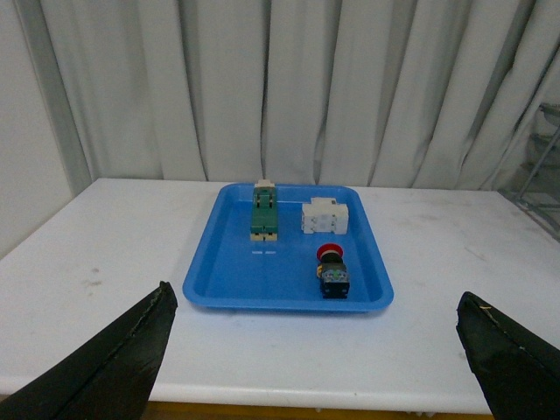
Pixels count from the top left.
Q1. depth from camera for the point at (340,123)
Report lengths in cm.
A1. 66.2

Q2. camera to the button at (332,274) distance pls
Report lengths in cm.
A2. 45.8

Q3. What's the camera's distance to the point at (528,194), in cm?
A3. 69.4

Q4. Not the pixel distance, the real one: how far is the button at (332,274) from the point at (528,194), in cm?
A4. 50.5

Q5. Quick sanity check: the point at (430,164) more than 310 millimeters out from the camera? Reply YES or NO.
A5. YES

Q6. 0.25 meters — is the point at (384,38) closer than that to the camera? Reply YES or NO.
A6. NO

